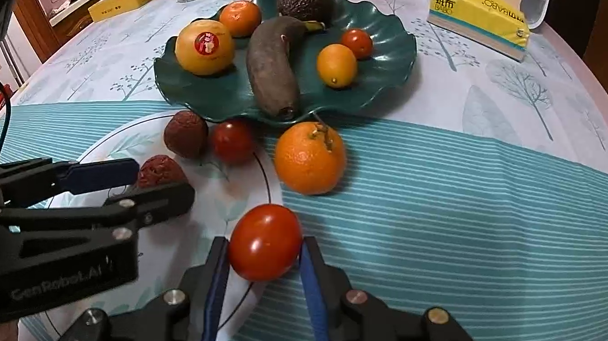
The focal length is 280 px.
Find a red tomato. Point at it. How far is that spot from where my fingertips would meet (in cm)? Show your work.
Where the fingertips would meet: at (266, 248), depth ≈ 12.9 cm
Red tomato: at (266, 239), depth ≈ 10.9 cm
Forward = object depth - fingertip depth = 10.9 - 12.9 = -2.0 cm
Right of the fingertips ≈ 0.0 cm
Down from the fingertips ≈ -0.9 cm
Distance = √(forward² + right² + down²) = √((-2.0)² + 0.0² + (-0.9)²) = 2.2 cm
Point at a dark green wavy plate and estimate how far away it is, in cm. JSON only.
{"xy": [221, 97], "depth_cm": 21.5}
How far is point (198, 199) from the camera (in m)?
0.17
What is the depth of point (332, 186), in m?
0.14
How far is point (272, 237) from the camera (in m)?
0.11
